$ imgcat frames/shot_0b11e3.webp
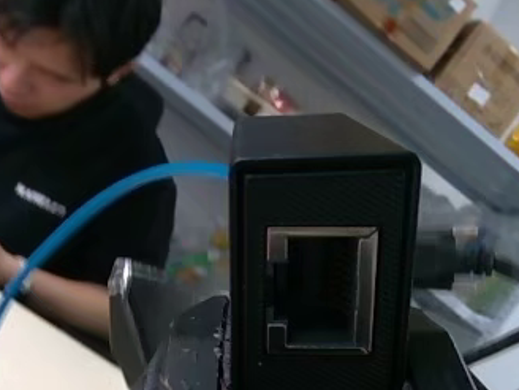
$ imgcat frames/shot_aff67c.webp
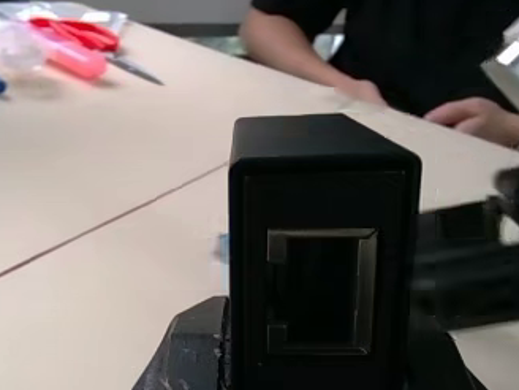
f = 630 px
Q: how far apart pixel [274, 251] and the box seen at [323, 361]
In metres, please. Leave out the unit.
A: 0.014
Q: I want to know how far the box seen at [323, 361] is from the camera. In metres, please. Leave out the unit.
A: 0.069
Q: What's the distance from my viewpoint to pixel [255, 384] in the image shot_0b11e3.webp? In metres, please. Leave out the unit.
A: 0.070
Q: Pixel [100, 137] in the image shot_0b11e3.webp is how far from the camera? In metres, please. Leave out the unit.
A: 0.928
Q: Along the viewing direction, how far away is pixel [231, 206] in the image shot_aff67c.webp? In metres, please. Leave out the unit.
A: 0.069
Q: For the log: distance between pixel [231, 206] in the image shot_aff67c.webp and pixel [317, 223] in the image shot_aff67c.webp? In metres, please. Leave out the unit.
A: 0.009
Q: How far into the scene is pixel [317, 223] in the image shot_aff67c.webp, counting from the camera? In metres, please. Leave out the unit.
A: 0.068
